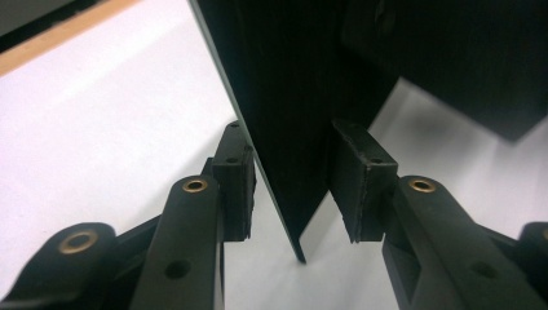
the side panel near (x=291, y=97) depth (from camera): 8.7 cm
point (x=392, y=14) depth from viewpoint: 10.7 cm
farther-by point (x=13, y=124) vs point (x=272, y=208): 6.2 cm
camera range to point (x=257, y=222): 15.1 cm
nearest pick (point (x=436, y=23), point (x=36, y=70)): Point (x=436, y=23)
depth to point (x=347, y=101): 11.2 cm
